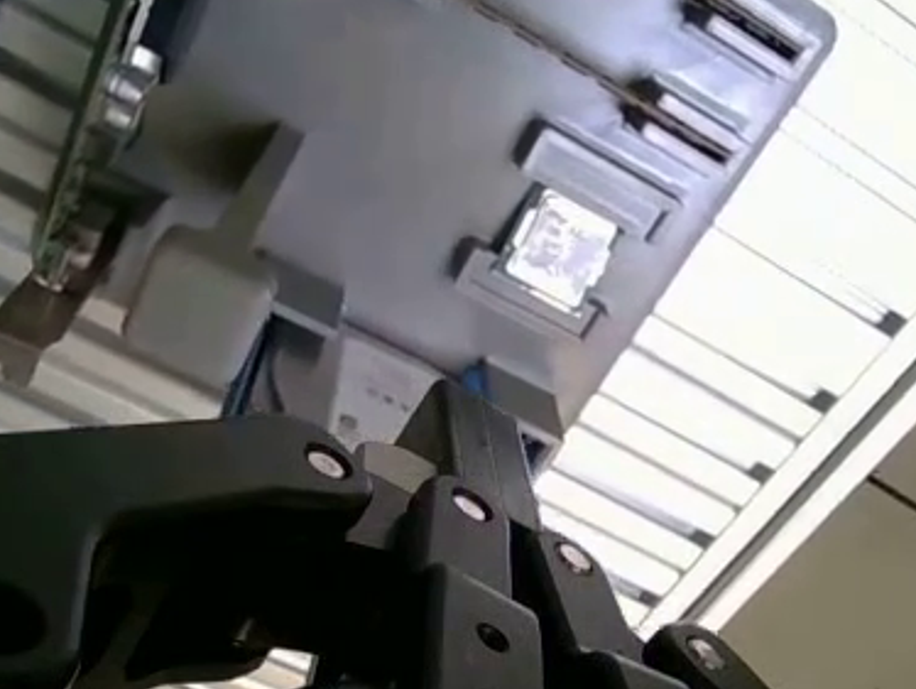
Operator: What would you say the width of the small square silver processor chip is? In millimetres, please. Digits only.
Robot: 36
Operator: How far into the scene is the small square silver processor chip, counting from the camera? In millimetres, please. Digits only.
Robot: 346
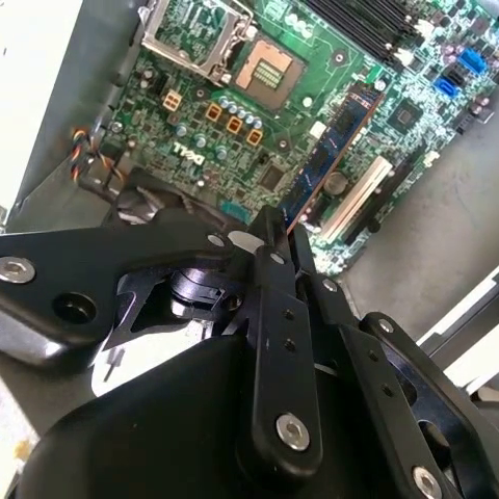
Operator: What would you say the width of the processor chip at column 269, row 73 is? In millimetres, please. Digits only.
Robot: 40
Operator: How far into the scene is the motherboard, counting from the camera? In millimetres, please. Digits only.
Robot: 319
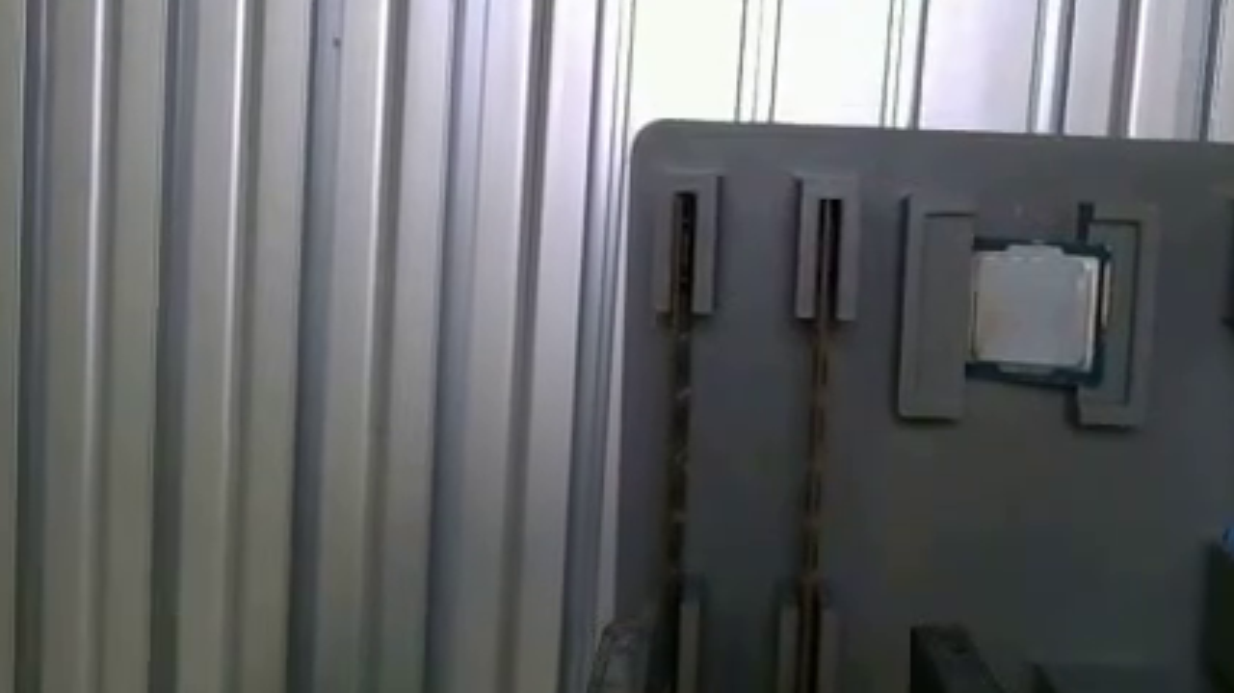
Operator: How far into the scene is the processor chip, counting from the camera? In millimetres, please. Digits only.
Robot: 294
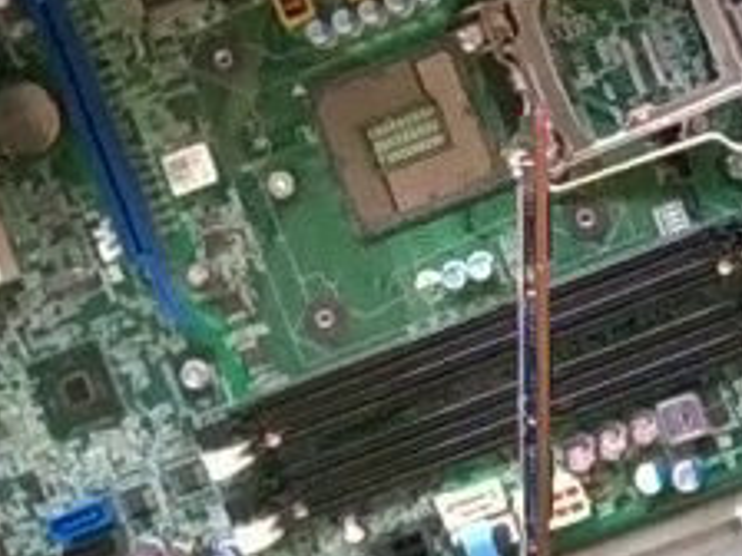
Operator: How far into the scene is the motherboard, counting from the camera? In millimetres, please. Digits only.
Robot: 354
